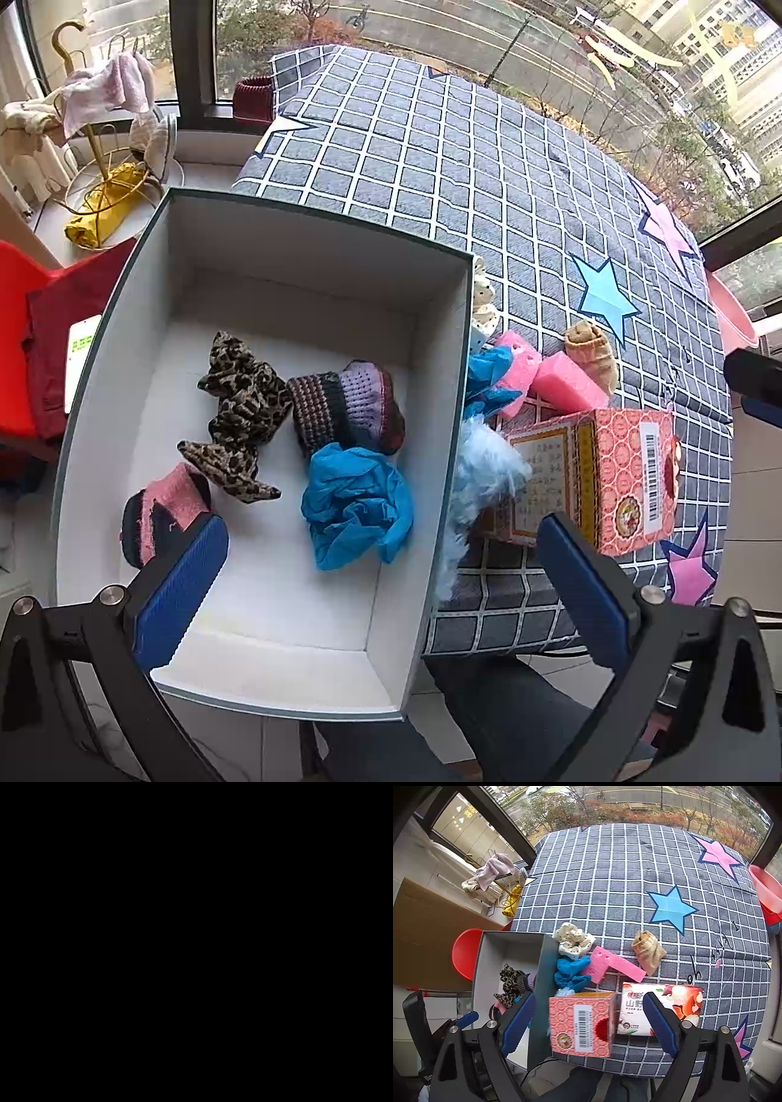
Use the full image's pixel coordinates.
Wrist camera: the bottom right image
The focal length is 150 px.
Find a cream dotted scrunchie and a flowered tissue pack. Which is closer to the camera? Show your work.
Cream dotted scrunchie: at (574, 942), depth ≈ 31.6 cm
Flowered tissue pack: at (675, 1000), depth ≈ 21.1 cm
Compare the depths: 21.1 < 31.6
Closer: flowered tissue pack
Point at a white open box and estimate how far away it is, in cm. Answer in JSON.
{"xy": [544, 971], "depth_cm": 26.2}
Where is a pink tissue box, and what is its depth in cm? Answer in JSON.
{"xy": [582, 1023], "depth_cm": 16.2}
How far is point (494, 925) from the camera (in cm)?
93.1
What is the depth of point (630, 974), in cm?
25.9
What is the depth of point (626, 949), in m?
0.314
